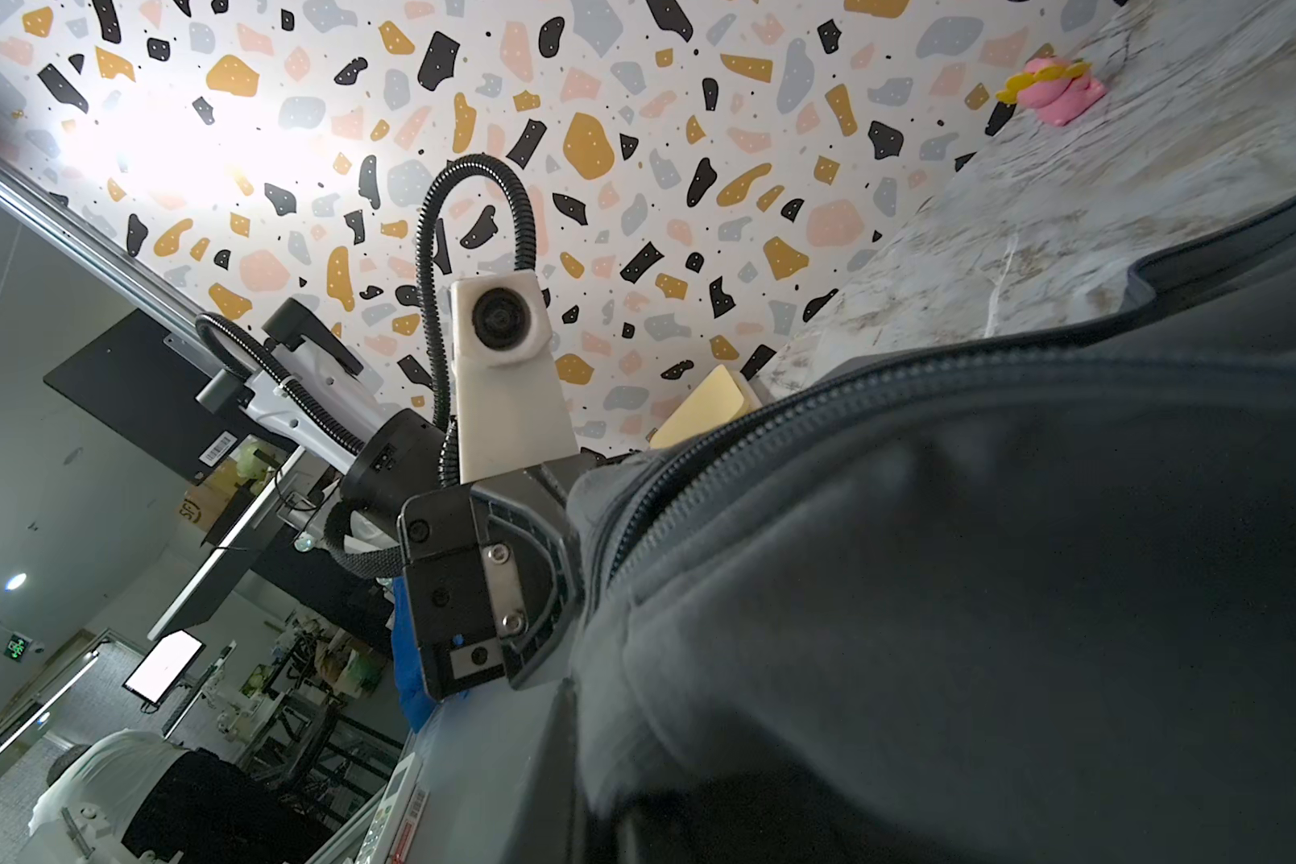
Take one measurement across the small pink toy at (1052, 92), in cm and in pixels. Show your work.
Real size: about 5.7 cm
Edges: (1027, 63), (1074, 118)
Apparent size = sqrt((1074 - 1027)^2 + (118 - 63)^2) = 72 px
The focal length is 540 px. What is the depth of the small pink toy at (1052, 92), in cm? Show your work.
Distance from the camera = focal length * real size / apparent size = 540 * 5.7 / 72 = 42.8 cm
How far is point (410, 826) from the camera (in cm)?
59.5
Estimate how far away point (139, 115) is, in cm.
63.9
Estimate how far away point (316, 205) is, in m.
0.664
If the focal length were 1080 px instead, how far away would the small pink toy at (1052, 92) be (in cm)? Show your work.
Distance from the camera = focal length * real size / apparent size = 1080 * 5.7 / 72 = 85.5 cm
